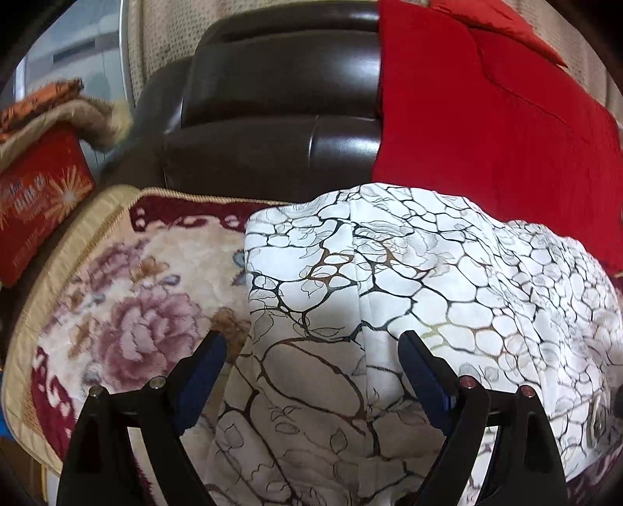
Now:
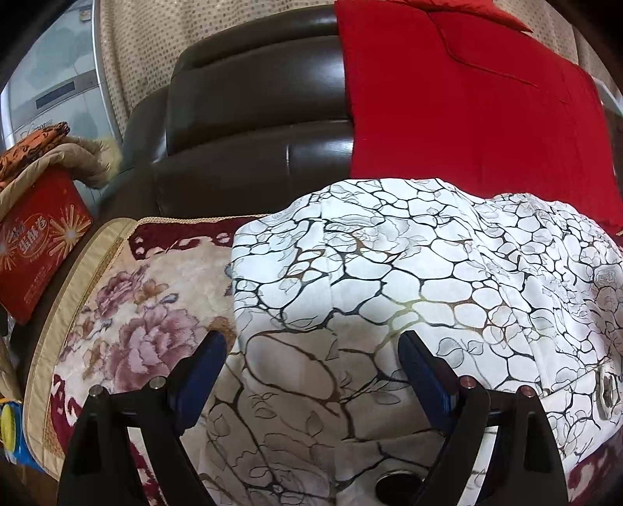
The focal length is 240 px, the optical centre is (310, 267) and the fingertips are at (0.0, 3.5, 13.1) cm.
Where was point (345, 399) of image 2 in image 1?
[371, 418]
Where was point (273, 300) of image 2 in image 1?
[295, 302]
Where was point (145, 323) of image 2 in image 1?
[140, 304]
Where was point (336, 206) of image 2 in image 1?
[366, 209]
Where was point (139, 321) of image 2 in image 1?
[134, 301]
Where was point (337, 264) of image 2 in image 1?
[366, 274]
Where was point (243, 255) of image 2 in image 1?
[260, 246]
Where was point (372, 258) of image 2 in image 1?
[402, 273]
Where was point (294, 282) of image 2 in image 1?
[319, 286]
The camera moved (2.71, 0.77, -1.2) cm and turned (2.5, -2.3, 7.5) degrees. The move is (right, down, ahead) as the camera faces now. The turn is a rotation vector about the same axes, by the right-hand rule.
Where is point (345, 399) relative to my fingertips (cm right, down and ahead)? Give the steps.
Match in image 1: (371, 418)
Lens distortion: too large to triangulate
Depth ≈ 10.7 cm
Right of the camera ≈ 1.8 cm
Down from the camera ≈ 6.7 cm
Offset = (right, down, depth) - fingertips = (1.8, 6.7, 10.7) - (0.0, 3.5, 13.1) = (1.8, 3.2, -2.4) cm
Between the fingers? no
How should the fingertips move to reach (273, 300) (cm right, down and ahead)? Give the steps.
Match in image 1: (295, 302)
Lens distortion: small
Without the rotation = (295, 302) rotated by (-2.5, 2.3, -7.5) degrees = (310, 314)
Shift in x = 310 - 273 = 37 px
Pixels from centre = 310 - 310 = 0 px
Depth = (focal length · move right - pixels from centre · move ahead) / shift = (240 · 2.71 - 0 · (-1.2)) / 37 = (650.4 - 0) / 37 = 650.4 / 37 = 17.6 cm
Right of the camera = (x - centre x) · depth / focal length = (273 - 310) · 17.6 / 240 = -2.7 cm
Down from the camera = (y - centre y) · depth / focal length = (300 - 267) · 17.6 / 240 = 2.4 cm
Offset = (right, down, depth) - fingertips = (-2.7, 2.4, 17.6) - (0.0, 3.5, 13.1) = (-2.7, -1.1, 4.5) cm
Between the fingers? no
